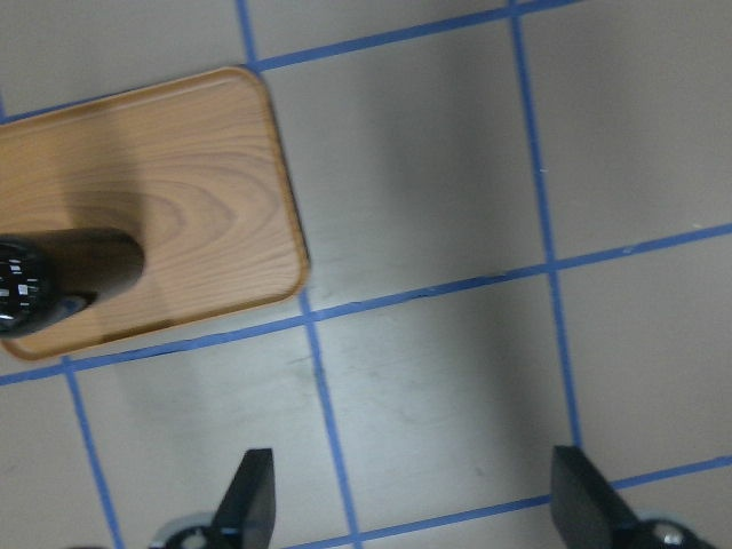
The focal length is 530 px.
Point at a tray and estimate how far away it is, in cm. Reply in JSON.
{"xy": [170, 195], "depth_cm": 50.5}
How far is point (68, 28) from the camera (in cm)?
48.6
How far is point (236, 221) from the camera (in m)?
0.508
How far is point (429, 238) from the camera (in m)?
0.515
